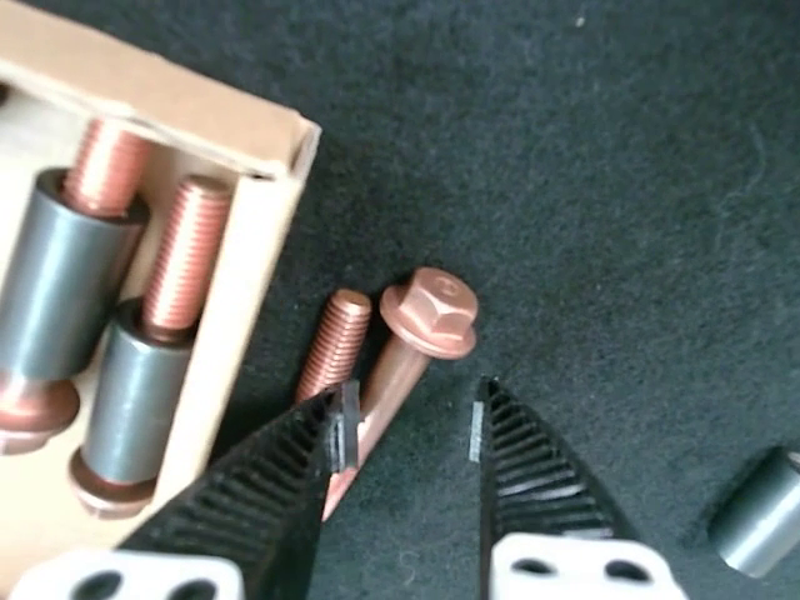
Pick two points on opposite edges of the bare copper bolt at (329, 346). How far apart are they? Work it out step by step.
Real size ≈ 1.2 cm
Opposite edges: (314, 341), (357, 356)
Apparent size = √((357 - 314)² + (356 - 341)²) = 46 px
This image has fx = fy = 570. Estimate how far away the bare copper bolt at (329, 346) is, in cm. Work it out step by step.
Depth = focal length × real size / apparent size = 570 × 1.2 / 46 = 14.9 cm
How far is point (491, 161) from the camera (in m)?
0.14
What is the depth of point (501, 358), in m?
0.17
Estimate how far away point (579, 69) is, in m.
0.13
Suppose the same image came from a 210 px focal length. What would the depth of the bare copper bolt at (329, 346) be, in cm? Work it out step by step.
Depth = focal length × real size / apparent size = 210 × 1.2 / 46 = 5.5 cm
